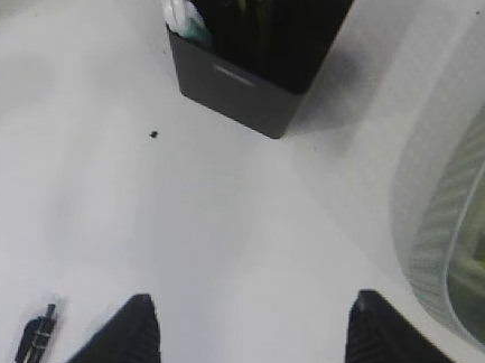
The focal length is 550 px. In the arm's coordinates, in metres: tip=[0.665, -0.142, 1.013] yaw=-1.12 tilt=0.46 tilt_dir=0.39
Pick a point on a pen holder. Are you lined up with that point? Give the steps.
Pen holder: at (253, 78)
Going straight down, the gripper lands at: (232, 245)
Offset right in the picture ≈ 0.009 m
Offset up in the picture ≈ 0.085 m
Picture right, in the arm's axes = (cos(yaw), sin(yaw)) = (cos(-1.12), sin(-1.12)) = (0.436, -0.900)
Picture up, in the arm's axes = (-sin(yaw), cos(yaw)) = (0.900, 0.436)
Move = offset right · picture right + offset up · picture up = 0.009 · (0.436, -0.900) + 0.085 · (0.900, 0.436) = (0.080, 0.029) m
Target = tip + move = (0.665, -0.142) + (0.080, 0.029) = (0.745, -0.113) m
Length of the move = √(0.080² + 0.029²) = 0.085 m
Lined up (within 0.02 m)? 0.085 ≥ 0.02, so no
